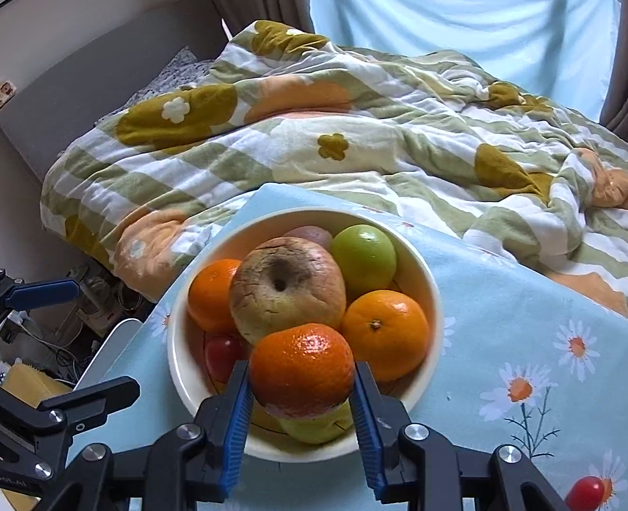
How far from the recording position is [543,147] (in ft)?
2.05

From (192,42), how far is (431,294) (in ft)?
4.78

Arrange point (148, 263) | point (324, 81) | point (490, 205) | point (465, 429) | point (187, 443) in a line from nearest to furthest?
1. point (187, 443)
2. point (465, 429)
3. point (490, 205)
4. point (148, 263)
5. point (324, 81)

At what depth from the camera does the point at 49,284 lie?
16.4 cm

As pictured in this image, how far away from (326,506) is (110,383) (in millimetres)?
155

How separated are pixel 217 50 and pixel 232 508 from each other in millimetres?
1606

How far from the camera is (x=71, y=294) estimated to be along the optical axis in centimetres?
17.9

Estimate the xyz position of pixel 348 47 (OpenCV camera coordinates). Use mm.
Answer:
(151, -861, 1113)

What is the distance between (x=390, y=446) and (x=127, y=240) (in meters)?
0.72

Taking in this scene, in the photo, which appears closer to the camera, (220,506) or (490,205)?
(220,506)

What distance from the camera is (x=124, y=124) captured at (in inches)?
27.47

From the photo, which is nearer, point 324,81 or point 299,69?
point 324,81

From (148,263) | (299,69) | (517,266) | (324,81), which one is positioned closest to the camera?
(517,266)

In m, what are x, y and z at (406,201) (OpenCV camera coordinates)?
(0.159, -0.095, 0.530)

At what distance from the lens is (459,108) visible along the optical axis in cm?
77.9

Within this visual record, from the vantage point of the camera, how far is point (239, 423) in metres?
0.08

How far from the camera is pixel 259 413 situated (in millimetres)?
199

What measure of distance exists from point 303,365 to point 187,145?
0.79 m

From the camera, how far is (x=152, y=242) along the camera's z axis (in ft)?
1.99

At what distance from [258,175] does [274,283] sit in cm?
51.6

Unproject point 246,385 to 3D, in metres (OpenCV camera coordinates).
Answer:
(-0.022, 0.043, 0.099)

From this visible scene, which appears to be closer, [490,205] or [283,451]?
[283,451]

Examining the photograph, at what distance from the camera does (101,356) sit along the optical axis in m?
0.21
